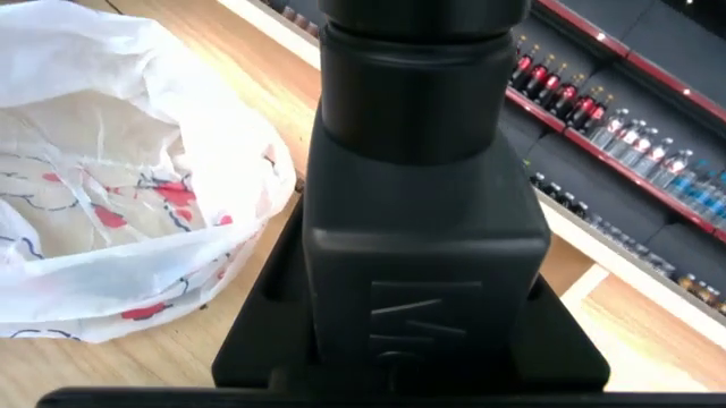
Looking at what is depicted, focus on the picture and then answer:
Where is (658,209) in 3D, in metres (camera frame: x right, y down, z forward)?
(1.460, 0.017, 1.804)

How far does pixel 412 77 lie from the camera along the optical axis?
0.182 ft

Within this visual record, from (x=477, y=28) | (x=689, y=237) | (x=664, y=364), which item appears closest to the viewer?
(x=477, y=28)

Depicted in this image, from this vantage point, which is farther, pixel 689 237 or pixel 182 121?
pixel 689 237

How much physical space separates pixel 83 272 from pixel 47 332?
1.30 inches

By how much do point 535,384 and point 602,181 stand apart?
2143 millimetres

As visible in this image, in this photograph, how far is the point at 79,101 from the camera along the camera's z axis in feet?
1.219

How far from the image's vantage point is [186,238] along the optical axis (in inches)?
10.37

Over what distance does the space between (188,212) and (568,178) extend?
6.432 feet

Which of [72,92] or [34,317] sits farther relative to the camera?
[72,92]

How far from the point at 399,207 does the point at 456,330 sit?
1.02 inches

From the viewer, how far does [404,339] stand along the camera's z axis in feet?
0.221

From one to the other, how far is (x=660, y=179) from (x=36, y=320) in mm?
2403

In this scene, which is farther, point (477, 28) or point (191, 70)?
point (191, 70)

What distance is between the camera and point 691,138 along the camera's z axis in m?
1.853

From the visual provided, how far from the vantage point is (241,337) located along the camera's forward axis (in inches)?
2.80

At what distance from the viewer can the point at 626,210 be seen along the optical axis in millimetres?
1843

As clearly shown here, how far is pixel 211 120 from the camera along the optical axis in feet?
1.335

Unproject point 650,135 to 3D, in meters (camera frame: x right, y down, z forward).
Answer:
(1.477, -0.356, 1.873)

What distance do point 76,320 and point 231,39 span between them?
1.544 ft

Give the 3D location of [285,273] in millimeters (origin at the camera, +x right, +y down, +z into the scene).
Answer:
(-17, 16, 85)

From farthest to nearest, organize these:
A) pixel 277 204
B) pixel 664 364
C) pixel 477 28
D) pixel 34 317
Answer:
1. pixel 664 364
2. pixel 277 204
3. pixel 34 317
4. pixel 477 28

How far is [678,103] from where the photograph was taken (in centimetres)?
184.7
